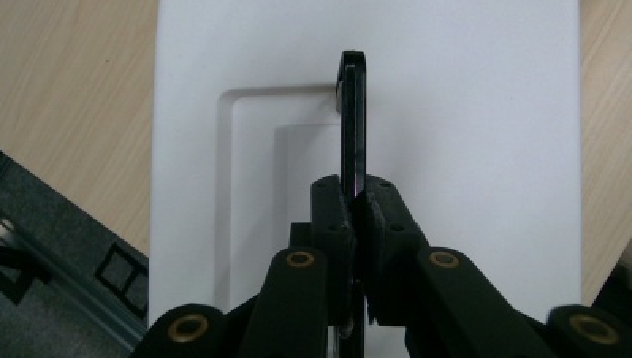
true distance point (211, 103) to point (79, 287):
115.2 centimeters
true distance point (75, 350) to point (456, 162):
128.3 centimeters
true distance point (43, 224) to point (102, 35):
107.3 centimeters
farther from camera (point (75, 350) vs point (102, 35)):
point (75, 350)
